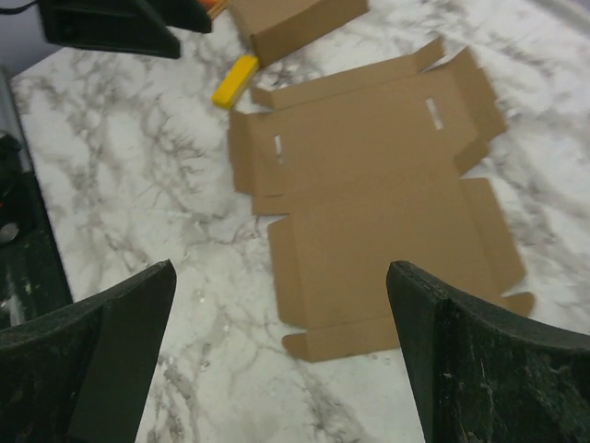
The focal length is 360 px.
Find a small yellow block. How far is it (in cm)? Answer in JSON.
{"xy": [236, 80], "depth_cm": 50.8}
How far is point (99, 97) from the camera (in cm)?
57.7
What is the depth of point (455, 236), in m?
0.375
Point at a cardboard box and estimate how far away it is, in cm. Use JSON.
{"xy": [427, 217], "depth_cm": 38.9}
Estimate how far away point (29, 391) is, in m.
0.067
